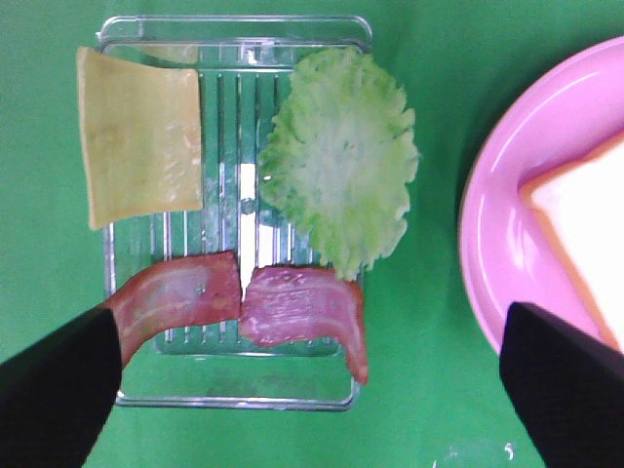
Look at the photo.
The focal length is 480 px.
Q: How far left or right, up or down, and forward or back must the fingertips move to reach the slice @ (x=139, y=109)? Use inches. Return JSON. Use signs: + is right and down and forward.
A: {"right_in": -4, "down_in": -1, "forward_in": 6}
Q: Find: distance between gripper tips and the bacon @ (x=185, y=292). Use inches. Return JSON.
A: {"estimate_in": 7}
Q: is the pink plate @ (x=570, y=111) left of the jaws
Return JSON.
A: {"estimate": false}
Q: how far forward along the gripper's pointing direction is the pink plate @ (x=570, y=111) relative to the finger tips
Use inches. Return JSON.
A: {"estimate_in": 7}
